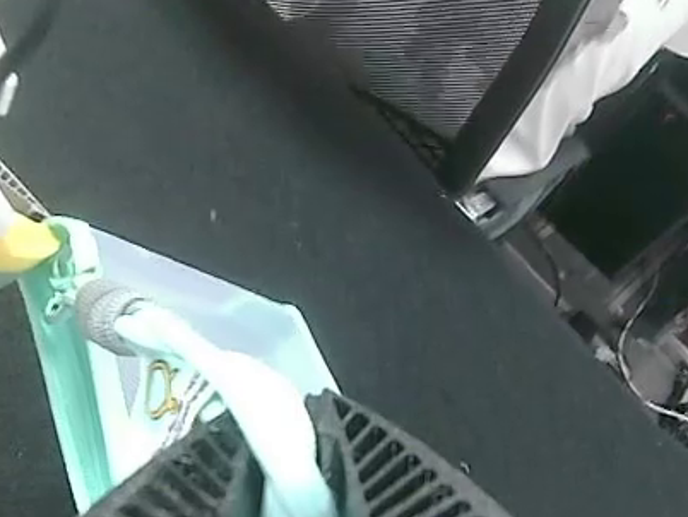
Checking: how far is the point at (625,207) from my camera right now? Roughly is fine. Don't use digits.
Two hundred twenty-two centimetres.
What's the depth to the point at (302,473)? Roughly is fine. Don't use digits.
Eleven centimetres.
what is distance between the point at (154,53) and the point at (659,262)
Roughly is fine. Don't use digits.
Two hundred eight centimetres.
